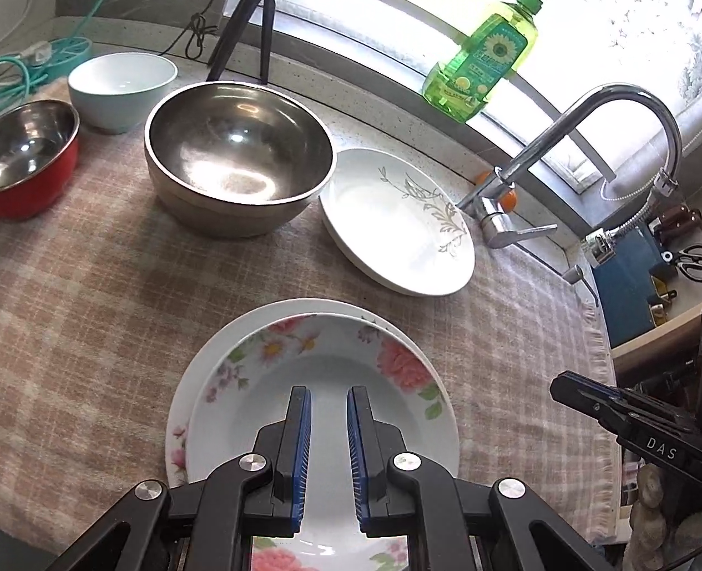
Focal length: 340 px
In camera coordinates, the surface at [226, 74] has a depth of 16.7 in.
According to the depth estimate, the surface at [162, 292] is 8.4 in from the camera.
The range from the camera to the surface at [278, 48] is 16.2 in.
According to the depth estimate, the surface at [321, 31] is 17.8 in from the camera.
